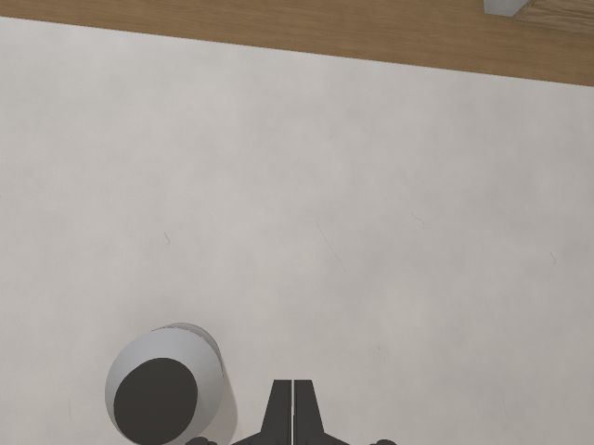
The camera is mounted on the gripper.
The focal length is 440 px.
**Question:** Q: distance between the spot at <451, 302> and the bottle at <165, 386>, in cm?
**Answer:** 20.9 centimetres

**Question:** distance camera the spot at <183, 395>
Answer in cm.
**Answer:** 16.6 centimetres

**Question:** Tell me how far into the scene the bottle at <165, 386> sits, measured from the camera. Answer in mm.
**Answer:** 166 millimetres

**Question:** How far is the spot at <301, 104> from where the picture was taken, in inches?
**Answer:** 12.3 inches

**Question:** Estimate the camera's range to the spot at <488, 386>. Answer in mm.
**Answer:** 298 millimetres

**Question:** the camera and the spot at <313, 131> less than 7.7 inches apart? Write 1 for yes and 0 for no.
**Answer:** 0

